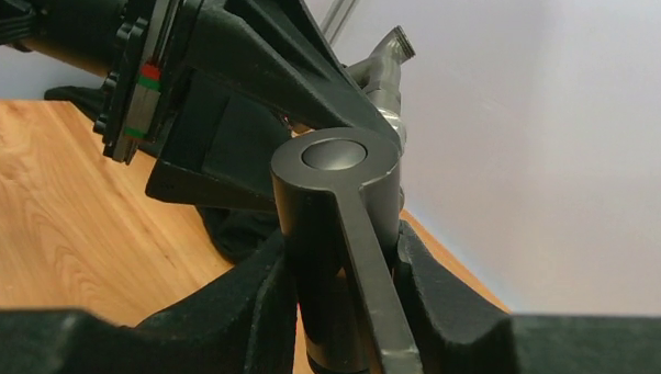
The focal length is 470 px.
camera proximity the spot at pixel (541, 184) vs the spot at pixel (15, 117): the spot at pixel (15, 117)
sensor-to-spot at pixel (119, 90) distance: 0.157 m
farthest of the spot at pixel (116, 165) and the spot at pixel (150, 82): the spot at pixel (116, 165)
closer one (the spot at pixel (75, 1), the spot at pixel (19, 274)): the spot at pixel (75, 1)
dist the spot at pixel (116, 165) to the spot at pixel (75, 1): 0.424 m
the spot at pixel (19, 274) distance from the spot at pixel (150, 82): 0.327 m
